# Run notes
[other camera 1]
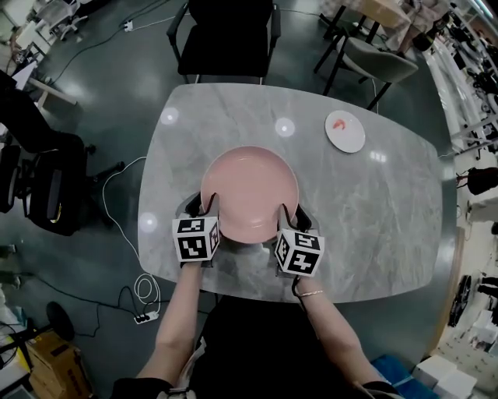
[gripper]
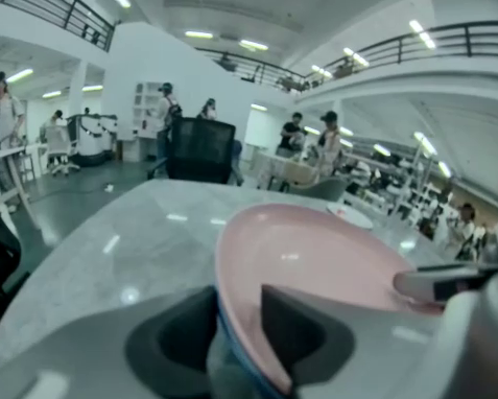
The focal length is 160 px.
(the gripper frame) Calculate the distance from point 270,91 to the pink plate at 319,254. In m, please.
5.90 m
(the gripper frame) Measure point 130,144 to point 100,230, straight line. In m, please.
3.68 m
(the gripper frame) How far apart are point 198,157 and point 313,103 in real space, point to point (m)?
4.27 m
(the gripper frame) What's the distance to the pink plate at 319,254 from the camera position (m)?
0.16 m
